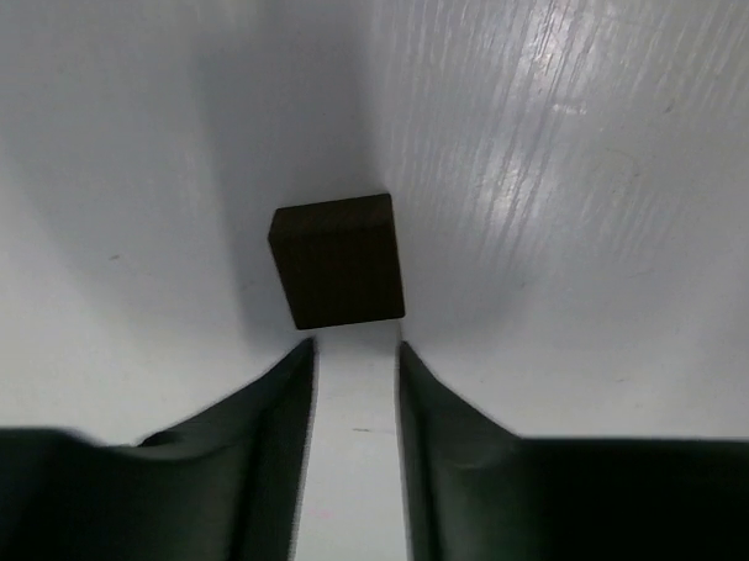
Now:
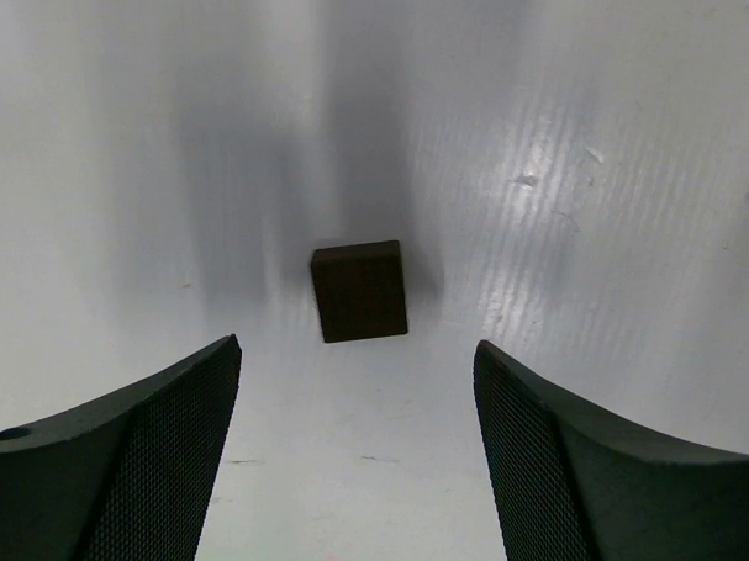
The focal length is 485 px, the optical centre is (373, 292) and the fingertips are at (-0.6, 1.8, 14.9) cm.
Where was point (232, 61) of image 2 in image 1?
out of view
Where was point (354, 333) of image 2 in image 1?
[334, 319]
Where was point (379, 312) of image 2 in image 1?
[366, 294]
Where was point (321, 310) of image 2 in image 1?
[289, 294]
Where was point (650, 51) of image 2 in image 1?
out of view
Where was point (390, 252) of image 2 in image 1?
[378, 218]
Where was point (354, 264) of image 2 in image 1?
[329, 236]
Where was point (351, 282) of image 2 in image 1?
[326, 258]
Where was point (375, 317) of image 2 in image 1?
[361, 300]
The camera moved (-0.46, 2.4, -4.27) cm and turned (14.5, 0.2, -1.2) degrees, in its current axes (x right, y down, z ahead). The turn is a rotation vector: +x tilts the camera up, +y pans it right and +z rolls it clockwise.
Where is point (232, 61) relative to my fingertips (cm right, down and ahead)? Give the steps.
Match in image 1: out of view, so can't triangulate
Estimated depth ≈ 14.0 cm
Right of the camera = (x − centre x) × depth / focal length = (232 − 373) × 14.0 / 485 = -4.1 cm
Down from the camera = (y − centre y) × depth / focal length = (61 − 292) × 14.0 / 485 = -6.7 cm
From the fingertips = (right, down, depth) − fingertips = (-4.1, -6.7, 14.0) − (-0.6, 1.8, 14.9) = (-3.5, -8.5, -0.9) cm
If I closed now, would that point be between the fingertips? no
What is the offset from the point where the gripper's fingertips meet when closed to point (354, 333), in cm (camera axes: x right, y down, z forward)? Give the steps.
Match in image 1: (334, 319)
Lens distortion: small
With the camera's turn undone = (334, 319) rotated by (-14.5, -0.2, 1.2) degrees = (328, 446)
Disparity in y = 446 − 333 = 113 px
Pixels from centre = 446 − 292 = 154 px
Depth = (focal length × move down − pixels from centre × move ahead) / disparity = (485 × 2.4 − 154 × (-4.27)) / 113 = (1164 − (-657.58)) / 113 = 1821.58 / 113 = 16.1 cm
Right of the camera = (x − centre x) × depth / focal length = (354 − 373) × 16.1 / 485 = -0.6 cm
Down from the camera = (y − centre y) × depth / focal length = (333 − 292) × 16.1 / 485 = 1.4 cm
From the fingertips = (right, down, depth) − fingertips = (-0.6, 1.4, 16.1) − (-0.6, 1.8, 14.9) = (0.0, -0.4, 1.2) cm
If I closed now, would that point be between the fingertips? maybe
